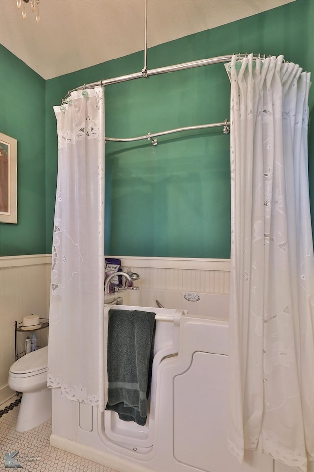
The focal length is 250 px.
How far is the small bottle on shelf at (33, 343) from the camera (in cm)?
212.1
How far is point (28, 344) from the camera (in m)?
2.094
